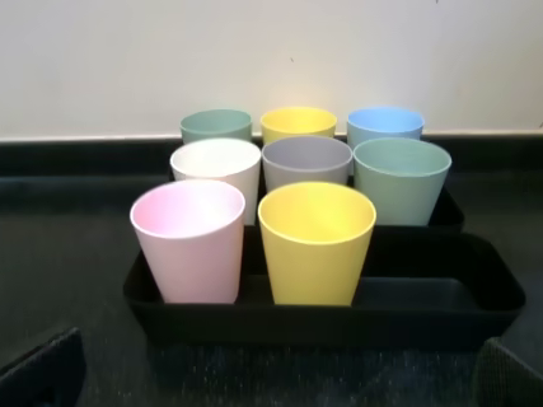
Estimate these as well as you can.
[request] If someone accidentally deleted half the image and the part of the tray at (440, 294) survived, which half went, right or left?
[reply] Left
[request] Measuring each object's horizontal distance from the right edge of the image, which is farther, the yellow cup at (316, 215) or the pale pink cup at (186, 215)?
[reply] The pale pink cup
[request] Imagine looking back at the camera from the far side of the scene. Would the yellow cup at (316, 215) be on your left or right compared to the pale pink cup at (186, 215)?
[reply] Left
